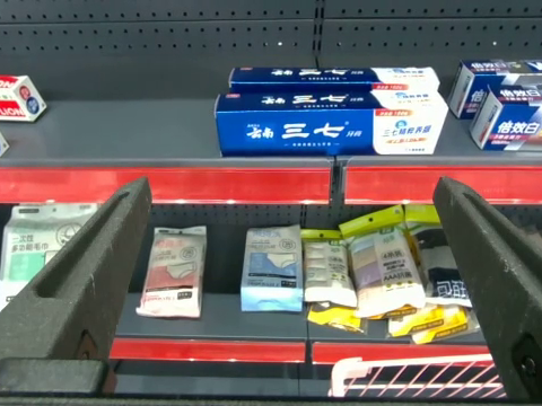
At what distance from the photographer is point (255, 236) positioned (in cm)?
81.2

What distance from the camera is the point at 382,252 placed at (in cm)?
76.0

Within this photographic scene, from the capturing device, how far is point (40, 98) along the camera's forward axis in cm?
47.2

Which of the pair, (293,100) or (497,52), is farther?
(497,52)

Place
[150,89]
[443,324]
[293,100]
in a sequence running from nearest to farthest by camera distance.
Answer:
[293,100]
[150,89]
[443,324]

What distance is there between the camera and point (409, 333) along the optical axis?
700mm

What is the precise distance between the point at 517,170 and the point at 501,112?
66 mm

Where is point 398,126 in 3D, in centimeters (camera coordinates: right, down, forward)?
(12.5, -7.5, 37.2)

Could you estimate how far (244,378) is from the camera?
1.00 m

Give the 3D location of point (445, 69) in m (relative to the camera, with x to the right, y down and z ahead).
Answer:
(0.285, -0.220, 0.619)

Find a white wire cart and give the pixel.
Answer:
(411,378)

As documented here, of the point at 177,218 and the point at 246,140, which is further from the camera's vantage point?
the point at 177,218

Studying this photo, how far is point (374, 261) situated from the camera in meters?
0.76

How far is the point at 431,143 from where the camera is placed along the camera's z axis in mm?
388

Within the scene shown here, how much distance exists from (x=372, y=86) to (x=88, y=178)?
31.7cm

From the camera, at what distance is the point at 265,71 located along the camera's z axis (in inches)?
16.77

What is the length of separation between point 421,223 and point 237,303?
0.42m

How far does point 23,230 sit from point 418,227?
806 millimetres
